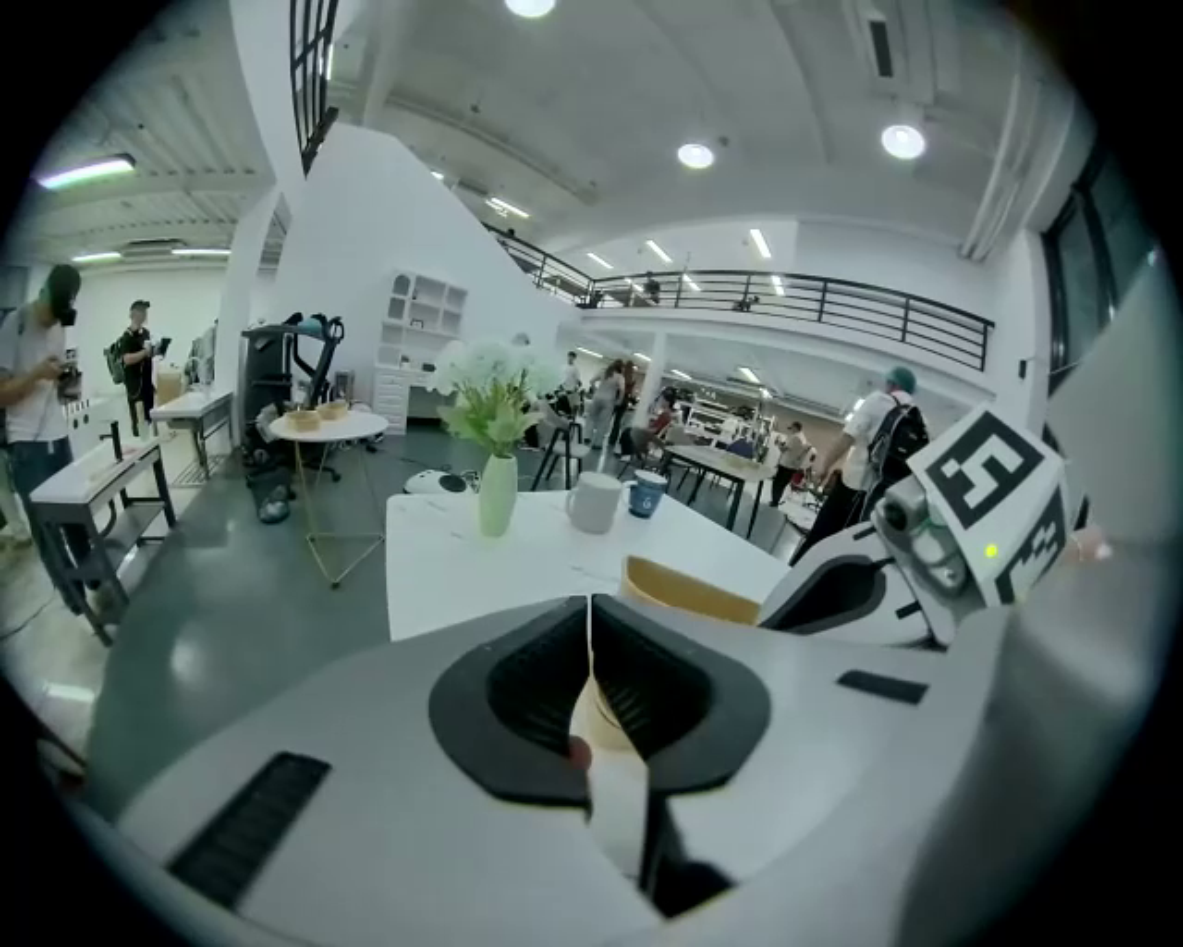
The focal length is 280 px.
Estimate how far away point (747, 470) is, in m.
1.810
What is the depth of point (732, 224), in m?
3.482
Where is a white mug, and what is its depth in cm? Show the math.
Pixel: (594, 502)
Endpoints: (568, 494), (617, 510)
Span in the image = √((617 - 568)² + (510 - 494)²) = 52 px
Actual span ≈ 9.4 cm
Depth = focal length × actual span / span in the image = 280 × 9.4 / 52 = 50.6 cm
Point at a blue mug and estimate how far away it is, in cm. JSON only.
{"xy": [647, 491], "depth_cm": 58.5}
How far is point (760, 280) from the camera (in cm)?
359.2
